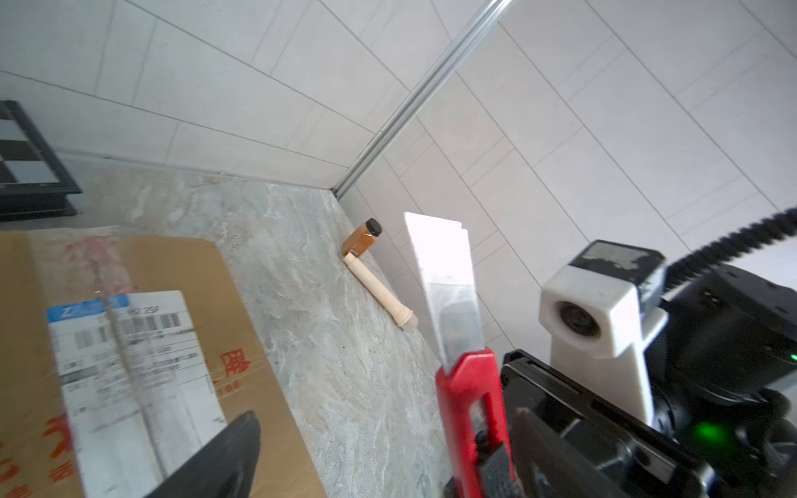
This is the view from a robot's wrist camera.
Which side edge, right or left, would the black printed barcode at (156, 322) leave the frame through if it took the longest horizontal path out?
Right
If the black printed barcode gets towed away from the middle of the image, which side goes first, right or left?
Left
